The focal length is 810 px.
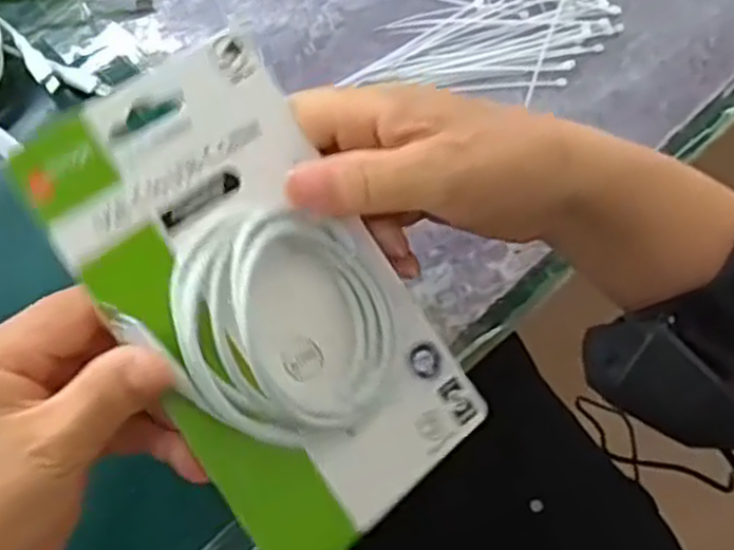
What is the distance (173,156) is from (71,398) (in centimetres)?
9.0

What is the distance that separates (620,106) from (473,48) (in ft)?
0.277

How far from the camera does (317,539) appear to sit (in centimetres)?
29.5

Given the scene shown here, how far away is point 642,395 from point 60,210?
21.7cm

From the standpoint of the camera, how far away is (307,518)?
0.295m

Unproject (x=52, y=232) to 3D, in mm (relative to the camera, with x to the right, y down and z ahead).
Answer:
(-106, -15, 262)

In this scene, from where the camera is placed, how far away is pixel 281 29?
0.434m

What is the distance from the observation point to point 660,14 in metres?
0.446

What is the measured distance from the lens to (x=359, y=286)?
30.2 cm

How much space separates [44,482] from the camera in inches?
10.29

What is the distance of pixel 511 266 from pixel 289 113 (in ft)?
0.541

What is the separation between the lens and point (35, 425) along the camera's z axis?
0.257 meters

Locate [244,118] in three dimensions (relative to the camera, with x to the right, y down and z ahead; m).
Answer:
(-0.047, -0.060, 0.295)

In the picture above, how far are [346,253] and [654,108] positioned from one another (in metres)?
0.230

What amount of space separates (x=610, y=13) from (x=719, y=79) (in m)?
0.067

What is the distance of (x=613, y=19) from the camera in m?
0.445

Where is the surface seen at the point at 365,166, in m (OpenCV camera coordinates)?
(-0.001, -0.039, 0.280)

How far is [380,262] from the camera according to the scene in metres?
0.316
